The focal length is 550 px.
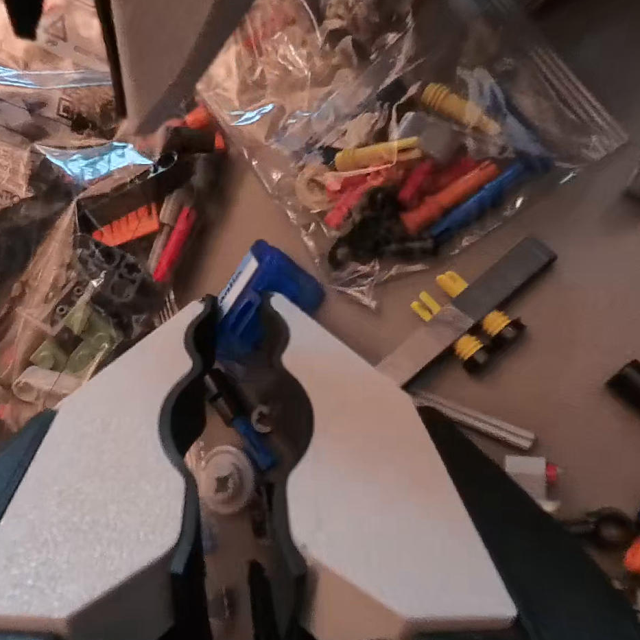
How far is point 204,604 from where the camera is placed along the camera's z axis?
14.4cm

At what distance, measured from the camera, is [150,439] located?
8.4 centimetres

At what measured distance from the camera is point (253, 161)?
161mm

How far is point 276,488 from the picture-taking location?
14.4cm

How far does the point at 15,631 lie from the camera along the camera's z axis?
55 millimetres

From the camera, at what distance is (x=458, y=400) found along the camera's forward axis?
0.456ft

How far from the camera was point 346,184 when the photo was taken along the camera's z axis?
0.15m

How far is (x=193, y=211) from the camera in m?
0.16
